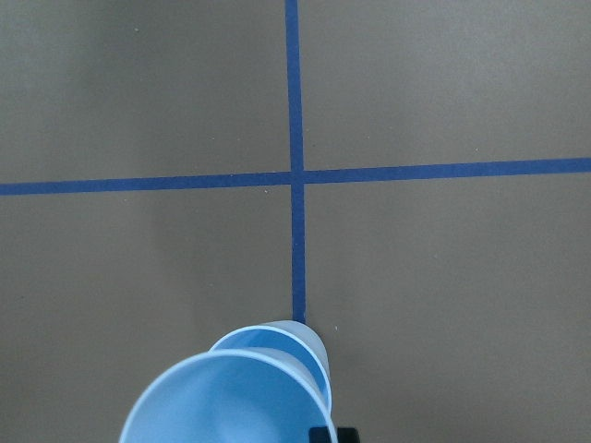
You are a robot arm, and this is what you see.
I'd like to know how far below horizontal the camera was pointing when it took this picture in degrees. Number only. 80
